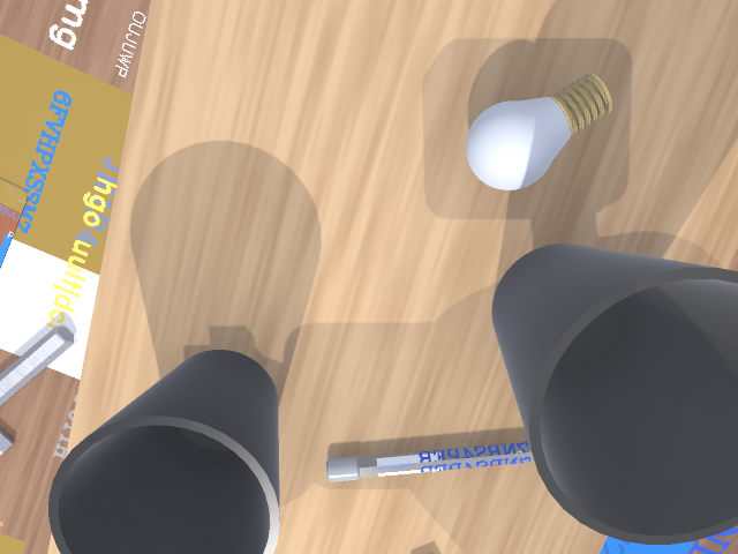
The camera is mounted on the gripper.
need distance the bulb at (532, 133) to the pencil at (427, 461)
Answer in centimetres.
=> 14.3 centimetres
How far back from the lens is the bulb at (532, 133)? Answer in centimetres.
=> 19.7 centimetres
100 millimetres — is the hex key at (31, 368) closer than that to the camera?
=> No
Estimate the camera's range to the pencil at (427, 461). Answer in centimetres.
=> 25.1 centimetres
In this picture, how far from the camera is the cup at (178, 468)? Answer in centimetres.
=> 23.5 centimetres
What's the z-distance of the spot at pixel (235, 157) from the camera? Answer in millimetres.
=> 226 millimetres
